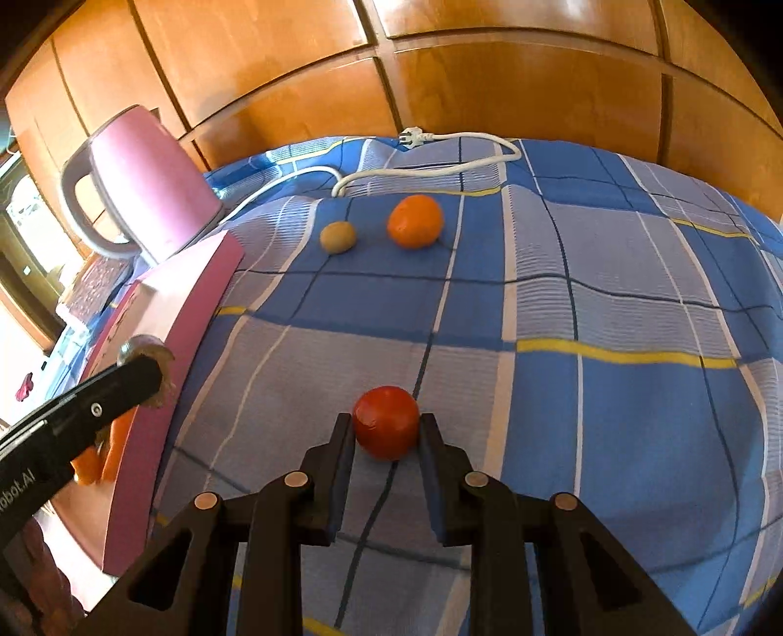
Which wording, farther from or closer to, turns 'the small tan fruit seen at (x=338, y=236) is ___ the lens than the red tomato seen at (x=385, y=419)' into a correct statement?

farther from

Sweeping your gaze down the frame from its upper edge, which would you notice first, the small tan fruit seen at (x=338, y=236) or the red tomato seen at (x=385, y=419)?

the small tan fruit

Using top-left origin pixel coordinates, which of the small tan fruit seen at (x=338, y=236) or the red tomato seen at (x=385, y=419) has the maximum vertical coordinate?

the red tomato

